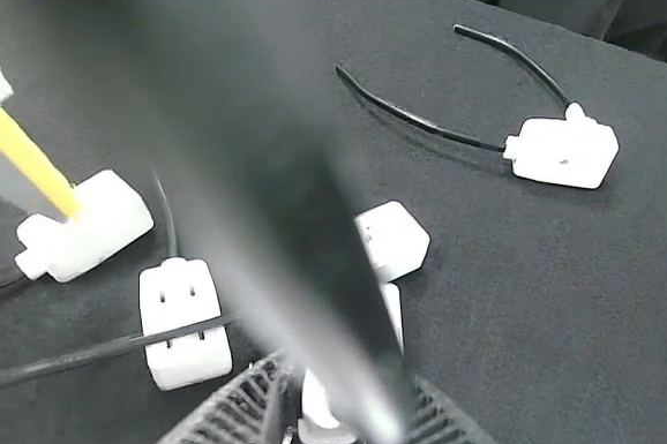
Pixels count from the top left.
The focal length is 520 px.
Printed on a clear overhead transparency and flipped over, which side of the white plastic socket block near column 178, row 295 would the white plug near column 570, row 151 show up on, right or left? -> left
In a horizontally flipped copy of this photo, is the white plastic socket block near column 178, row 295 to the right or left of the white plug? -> right
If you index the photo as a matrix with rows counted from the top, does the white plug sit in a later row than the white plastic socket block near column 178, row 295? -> no
